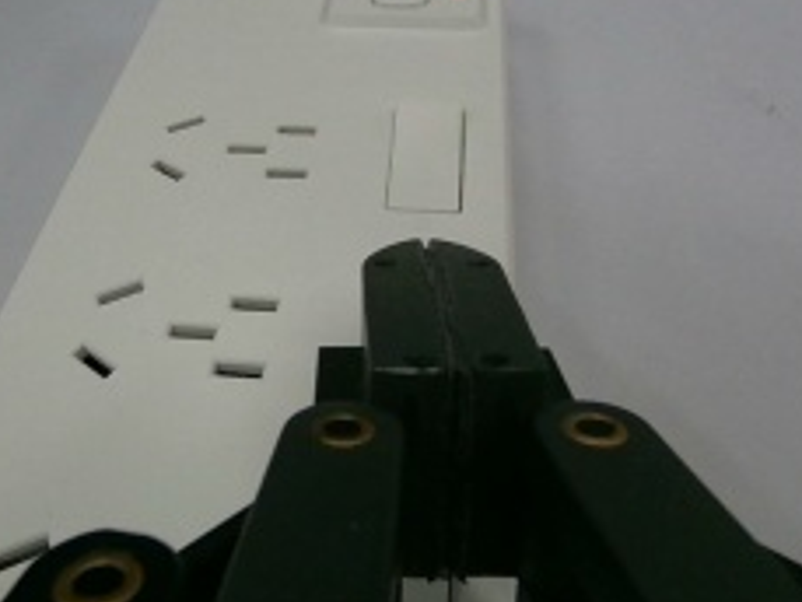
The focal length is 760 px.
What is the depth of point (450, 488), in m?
0.074
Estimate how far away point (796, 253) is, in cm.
15.7
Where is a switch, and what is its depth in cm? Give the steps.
Location: (425, 180)
Endpoints: (393, 155), (459, 159)
Apparent size = sqrt((459 - 393)**2 + (159 - 155)**2) = 66 px
Physical size ~ 1.3 cm
Depth = focal length * physical size / apparent size = 760 * 1.3 / 66 = 15.0 cm
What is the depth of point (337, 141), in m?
0.150
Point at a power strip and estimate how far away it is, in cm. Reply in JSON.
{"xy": [295, 145], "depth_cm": 15.0}
